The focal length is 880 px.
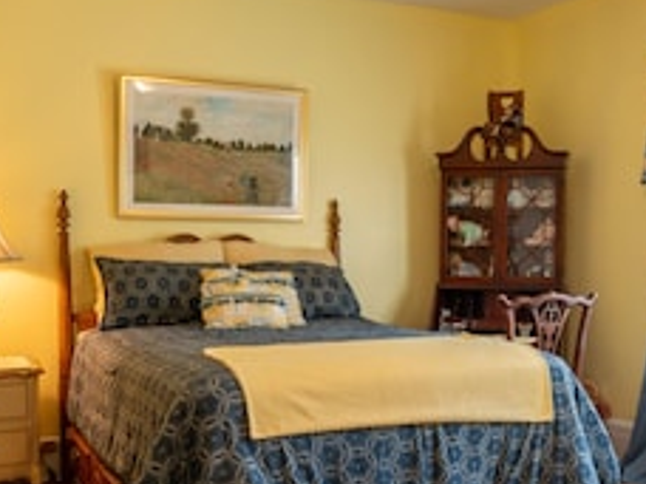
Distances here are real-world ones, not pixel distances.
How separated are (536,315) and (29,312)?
2.51 meters

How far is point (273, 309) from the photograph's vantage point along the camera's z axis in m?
4.07

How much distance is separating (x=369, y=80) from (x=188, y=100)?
108 cm

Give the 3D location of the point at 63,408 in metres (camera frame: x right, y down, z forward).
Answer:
(-1.25, 0.83, 4.40)

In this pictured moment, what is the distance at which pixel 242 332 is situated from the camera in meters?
3.85

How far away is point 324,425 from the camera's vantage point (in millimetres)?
2691

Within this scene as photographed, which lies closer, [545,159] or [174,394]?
[174,394]

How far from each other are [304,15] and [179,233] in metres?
1.42

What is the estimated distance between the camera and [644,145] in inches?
175

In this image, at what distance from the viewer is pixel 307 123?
4.98 m

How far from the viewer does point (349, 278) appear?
509 centimetres

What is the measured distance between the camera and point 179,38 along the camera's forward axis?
187 inches

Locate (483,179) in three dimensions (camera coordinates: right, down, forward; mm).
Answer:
(934, -352, 4981)

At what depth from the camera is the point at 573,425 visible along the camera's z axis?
305cm

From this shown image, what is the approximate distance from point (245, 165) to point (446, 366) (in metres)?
2.25

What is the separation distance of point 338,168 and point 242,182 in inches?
23.1

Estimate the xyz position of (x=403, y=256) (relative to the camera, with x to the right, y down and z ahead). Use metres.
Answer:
(0.50, 0.09, 5.22)

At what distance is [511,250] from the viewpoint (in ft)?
16.0

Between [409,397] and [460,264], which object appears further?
[460,264]

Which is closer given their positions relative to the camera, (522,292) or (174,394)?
(174,394)

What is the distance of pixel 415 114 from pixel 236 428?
10.2 ft
